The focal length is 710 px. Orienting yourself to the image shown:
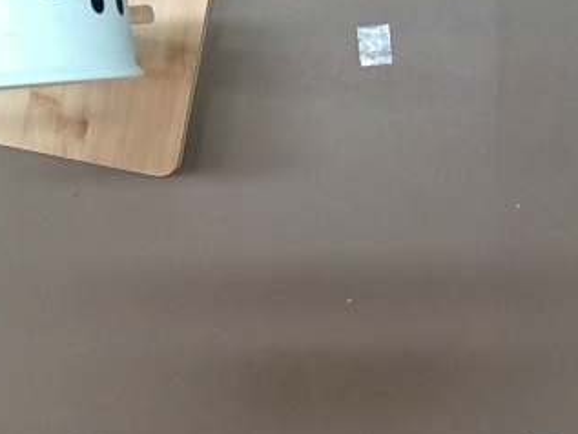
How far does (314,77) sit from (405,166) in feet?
0.313

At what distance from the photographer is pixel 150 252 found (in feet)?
1.812

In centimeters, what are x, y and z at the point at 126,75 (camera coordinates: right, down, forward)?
(-6.3, -5.6, 28.4)

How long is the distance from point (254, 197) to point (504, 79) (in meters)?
0.208

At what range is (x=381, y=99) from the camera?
0.522 metres

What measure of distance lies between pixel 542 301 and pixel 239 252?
0.234m

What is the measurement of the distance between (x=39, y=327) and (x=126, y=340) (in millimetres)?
68

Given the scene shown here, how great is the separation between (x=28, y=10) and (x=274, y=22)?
29.0cm

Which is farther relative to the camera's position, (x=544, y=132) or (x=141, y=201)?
(x=141, y=201)

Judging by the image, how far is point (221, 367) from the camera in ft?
1.827

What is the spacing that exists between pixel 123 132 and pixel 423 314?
0.862 ft

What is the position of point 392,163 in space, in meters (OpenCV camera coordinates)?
(0.079, -0.041, 0.526)

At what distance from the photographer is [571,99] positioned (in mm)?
508

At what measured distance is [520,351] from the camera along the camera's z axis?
0.532m

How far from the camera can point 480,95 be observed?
51.4cm

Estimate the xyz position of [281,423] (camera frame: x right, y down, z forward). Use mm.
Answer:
(-5, 160, 557)

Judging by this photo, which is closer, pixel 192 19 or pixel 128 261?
pixel 192 19

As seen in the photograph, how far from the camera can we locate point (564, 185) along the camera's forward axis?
515mm

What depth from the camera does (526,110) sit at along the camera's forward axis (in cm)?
51.2

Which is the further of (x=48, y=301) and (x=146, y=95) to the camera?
(x=48, y=301)

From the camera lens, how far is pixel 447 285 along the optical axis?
53.2cm
